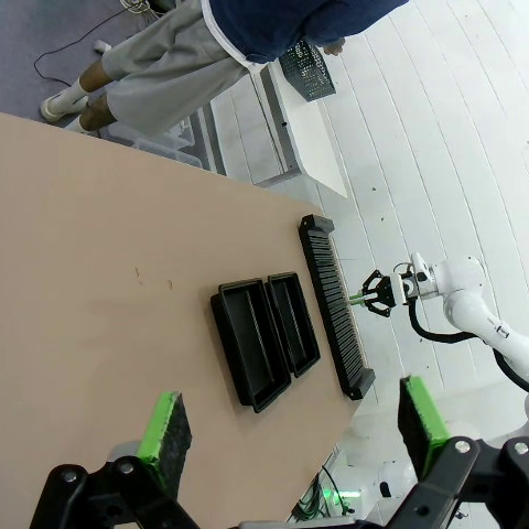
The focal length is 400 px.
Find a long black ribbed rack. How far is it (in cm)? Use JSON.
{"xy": [355, 377], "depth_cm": 100.7}
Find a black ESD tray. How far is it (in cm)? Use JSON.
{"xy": [240, 305], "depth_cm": 63.5}
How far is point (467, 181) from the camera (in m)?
1.887
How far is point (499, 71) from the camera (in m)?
1.785
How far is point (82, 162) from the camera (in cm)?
39.0
